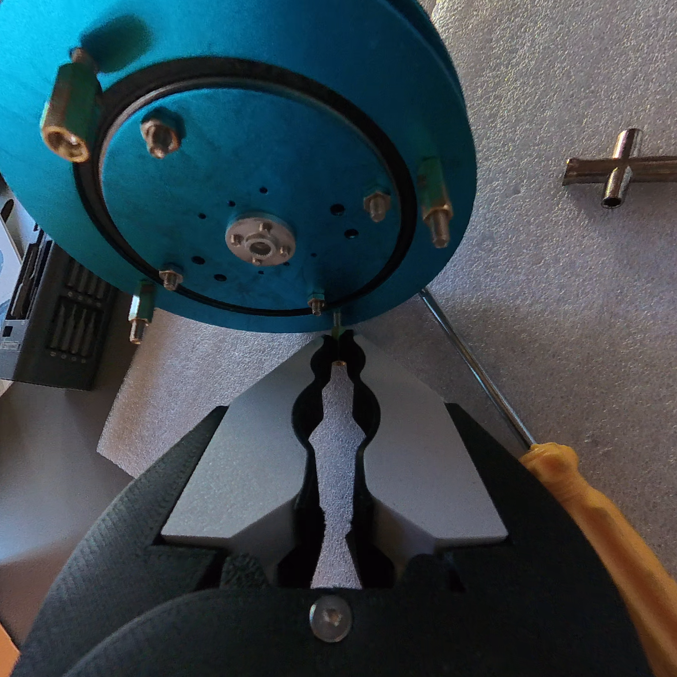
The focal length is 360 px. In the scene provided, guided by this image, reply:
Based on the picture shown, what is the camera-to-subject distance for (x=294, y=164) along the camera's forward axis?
0.086m

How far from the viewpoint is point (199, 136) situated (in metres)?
0.081

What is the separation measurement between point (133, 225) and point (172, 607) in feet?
0.302

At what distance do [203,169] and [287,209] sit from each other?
0.069ft

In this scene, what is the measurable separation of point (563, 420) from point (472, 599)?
0.082 m

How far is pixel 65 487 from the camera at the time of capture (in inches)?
8.12

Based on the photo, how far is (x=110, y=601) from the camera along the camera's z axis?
0.053 meters

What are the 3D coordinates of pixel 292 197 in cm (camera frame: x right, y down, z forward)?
(-1.1, -3.5, 9.3)

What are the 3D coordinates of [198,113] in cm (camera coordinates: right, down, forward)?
(-2.8, -4.5, 7.7)

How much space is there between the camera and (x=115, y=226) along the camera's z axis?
0.103 meters

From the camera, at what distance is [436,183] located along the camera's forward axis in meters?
0.083

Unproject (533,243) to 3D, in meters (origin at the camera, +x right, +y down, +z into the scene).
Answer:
(0.071, -0.034, 0.132)

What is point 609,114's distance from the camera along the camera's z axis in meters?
0.135

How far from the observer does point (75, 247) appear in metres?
0.108

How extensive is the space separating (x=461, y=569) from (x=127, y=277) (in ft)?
0.406

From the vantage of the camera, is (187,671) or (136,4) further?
(136,4)

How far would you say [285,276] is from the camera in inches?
4.64

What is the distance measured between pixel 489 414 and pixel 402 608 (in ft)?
0.283

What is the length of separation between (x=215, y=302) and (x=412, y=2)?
97 millimetres
